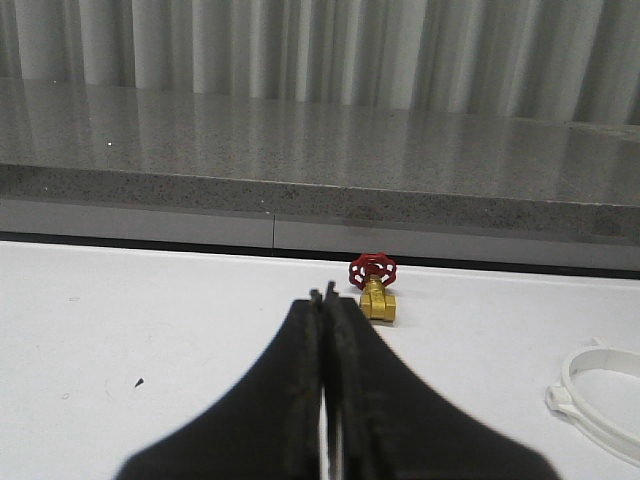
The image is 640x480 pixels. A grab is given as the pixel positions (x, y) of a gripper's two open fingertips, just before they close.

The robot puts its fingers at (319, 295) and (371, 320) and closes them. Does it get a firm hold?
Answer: No

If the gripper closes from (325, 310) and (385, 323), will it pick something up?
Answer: No

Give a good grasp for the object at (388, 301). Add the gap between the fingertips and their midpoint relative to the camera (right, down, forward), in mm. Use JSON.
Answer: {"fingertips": [[342, 276], [397, 287]], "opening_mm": 60, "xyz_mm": [52, 68, 522]}

